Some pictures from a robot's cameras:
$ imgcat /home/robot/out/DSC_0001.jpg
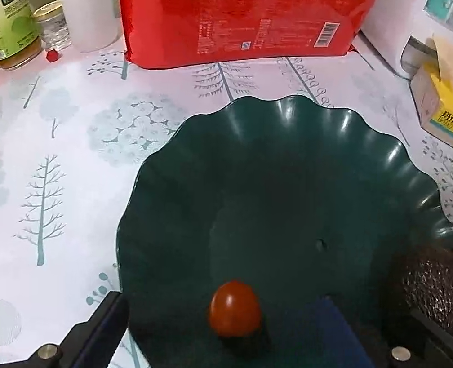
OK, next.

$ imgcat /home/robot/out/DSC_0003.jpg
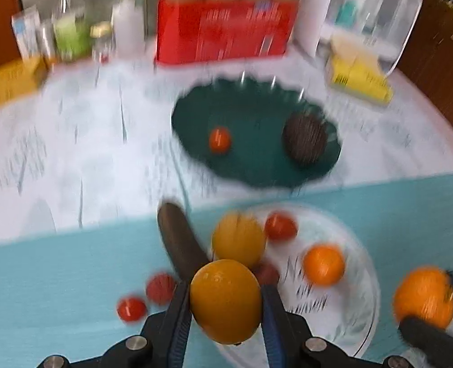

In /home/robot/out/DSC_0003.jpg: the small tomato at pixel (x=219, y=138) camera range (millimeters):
349
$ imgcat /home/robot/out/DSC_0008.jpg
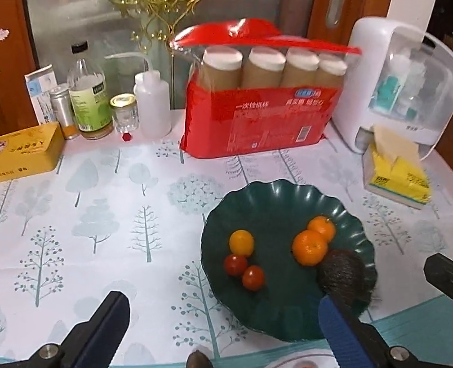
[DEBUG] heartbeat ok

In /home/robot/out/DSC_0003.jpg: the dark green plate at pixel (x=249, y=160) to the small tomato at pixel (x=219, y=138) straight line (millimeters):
49
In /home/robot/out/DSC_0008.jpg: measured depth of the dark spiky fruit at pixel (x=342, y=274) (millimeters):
286
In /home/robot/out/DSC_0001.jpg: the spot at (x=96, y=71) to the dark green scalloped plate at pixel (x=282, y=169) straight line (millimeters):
228
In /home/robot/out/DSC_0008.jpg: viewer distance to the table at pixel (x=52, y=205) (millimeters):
386
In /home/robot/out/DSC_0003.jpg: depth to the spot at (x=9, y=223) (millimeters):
270
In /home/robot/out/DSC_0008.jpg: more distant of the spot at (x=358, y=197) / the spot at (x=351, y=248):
spot at (x=358, y=197)
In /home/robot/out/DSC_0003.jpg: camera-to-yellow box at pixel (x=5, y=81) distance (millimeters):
396
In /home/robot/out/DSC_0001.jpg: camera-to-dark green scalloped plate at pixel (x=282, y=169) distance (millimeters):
198
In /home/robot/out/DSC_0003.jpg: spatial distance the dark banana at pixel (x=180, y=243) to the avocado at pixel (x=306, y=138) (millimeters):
200
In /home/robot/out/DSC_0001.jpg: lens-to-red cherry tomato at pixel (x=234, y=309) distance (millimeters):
125
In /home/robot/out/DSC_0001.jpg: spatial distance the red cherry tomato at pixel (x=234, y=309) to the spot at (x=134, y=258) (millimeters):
59
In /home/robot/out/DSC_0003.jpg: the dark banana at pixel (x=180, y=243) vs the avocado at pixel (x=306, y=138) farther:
avocado
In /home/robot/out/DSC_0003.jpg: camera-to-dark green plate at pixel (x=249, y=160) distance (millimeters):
358
